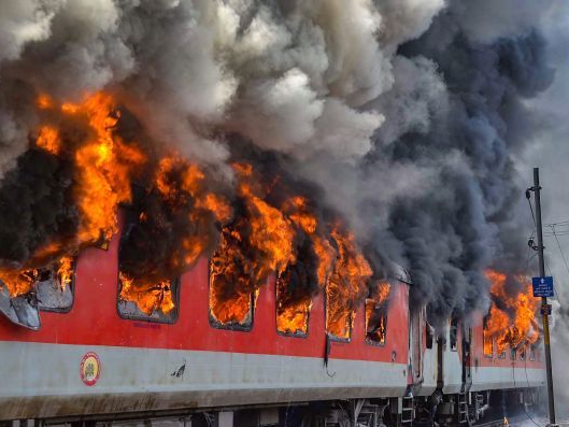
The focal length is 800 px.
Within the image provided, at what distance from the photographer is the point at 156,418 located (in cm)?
806

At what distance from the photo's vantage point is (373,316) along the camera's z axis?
13.1m

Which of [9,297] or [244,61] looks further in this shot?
[244,61]

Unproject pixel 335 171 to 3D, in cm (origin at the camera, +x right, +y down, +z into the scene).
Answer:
(67, -56, 1065)

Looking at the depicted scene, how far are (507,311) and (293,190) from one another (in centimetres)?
1395

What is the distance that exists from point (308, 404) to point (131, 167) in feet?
19.2

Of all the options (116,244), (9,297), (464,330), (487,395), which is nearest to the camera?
(9,297)

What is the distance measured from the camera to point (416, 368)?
14697 millimetres

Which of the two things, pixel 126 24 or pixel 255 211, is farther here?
pixel 255 211

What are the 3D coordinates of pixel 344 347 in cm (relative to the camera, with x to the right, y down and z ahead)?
(86, 193, 1150)

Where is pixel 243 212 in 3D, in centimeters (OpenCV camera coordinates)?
(-47, -1, 918)

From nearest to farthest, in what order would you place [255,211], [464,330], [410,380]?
[255,211] < [410,380] < [464,330]

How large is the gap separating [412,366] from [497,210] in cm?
830

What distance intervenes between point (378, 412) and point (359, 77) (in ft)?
20.6

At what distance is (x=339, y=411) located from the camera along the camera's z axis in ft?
40.0

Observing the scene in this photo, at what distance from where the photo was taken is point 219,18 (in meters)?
7.53

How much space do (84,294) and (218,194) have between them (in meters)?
2.26

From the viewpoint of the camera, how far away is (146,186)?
7633 millimetres

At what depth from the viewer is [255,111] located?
8190 millimetres

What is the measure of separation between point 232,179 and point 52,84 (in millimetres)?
3039

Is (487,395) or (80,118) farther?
(487,395)

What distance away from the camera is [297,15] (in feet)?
28.0

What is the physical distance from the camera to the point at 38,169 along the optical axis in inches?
240
